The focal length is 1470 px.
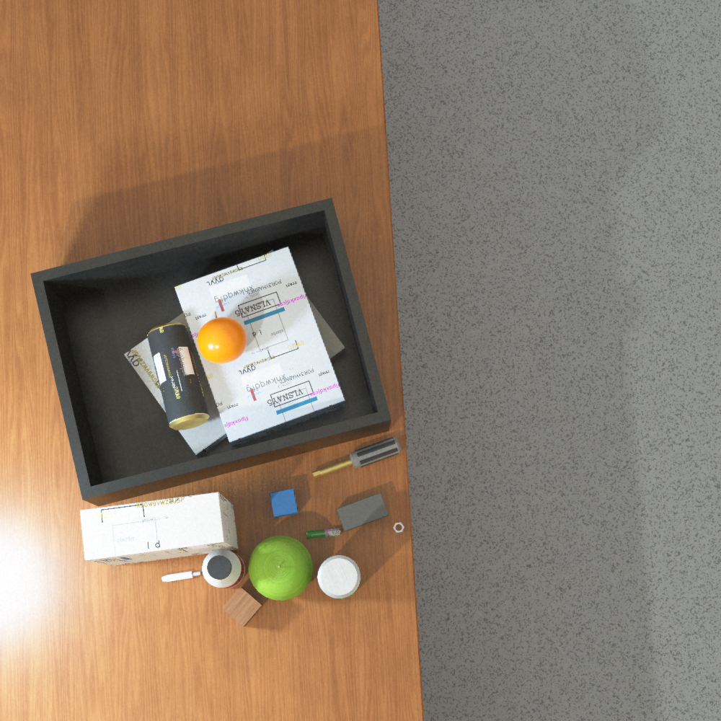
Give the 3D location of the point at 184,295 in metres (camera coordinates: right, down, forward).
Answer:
(-0.232, -0.085, 1.941)

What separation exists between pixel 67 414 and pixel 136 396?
14.2 centimetres

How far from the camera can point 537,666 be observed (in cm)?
252.5

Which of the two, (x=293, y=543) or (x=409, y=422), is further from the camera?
(x=409, y=422)

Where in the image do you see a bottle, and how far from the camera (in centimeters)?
(223,569), 183.3 centimeters

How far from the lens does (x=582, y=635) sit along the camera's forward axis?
2535 millimetres

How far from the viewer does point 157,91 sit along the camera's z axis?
80.88 inches

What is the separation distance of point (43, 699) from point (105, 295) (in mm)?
540

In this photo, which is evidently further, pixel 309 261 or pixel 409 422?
pixel 409 422

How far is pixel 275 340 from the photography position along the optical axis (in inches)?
76.04

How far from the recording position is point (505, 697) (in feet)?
8.256

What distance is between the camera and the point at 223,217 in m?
2.025

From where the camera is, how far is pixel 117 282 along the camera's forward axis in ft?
6.532

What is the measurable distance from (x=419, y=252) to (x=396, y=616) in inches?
35.03

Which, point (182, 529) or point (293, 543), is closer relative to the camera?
point (182, 529)

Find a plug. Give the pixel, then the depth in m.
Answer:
[180, 576], 1.933 m

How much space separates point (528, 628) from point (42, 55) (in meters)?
1.249

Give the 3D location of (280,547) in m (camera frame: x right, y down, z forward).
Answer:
(-0.102, 0.239, 1.879)

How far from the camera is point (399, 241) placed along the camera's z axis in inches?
104.34
